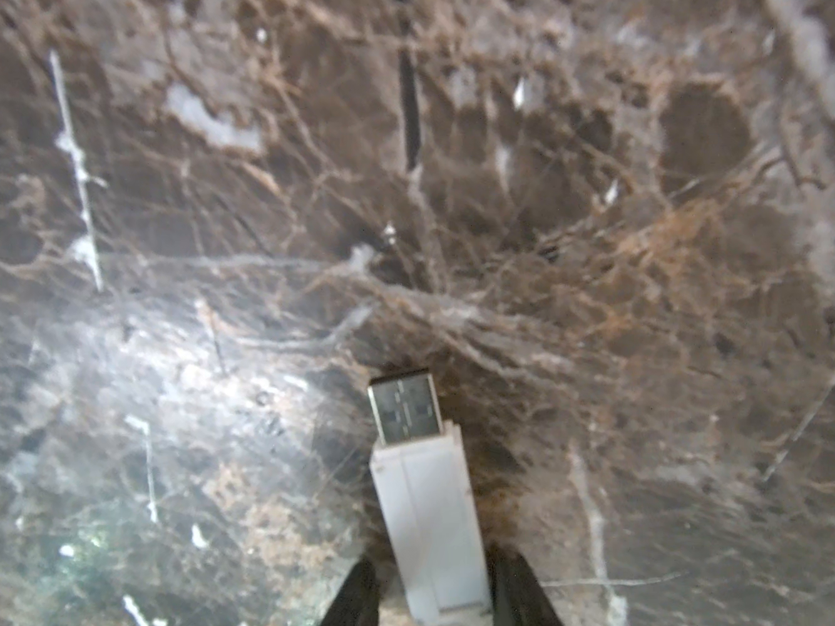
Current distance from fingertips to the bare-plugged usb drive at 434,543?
approx 0.022 m
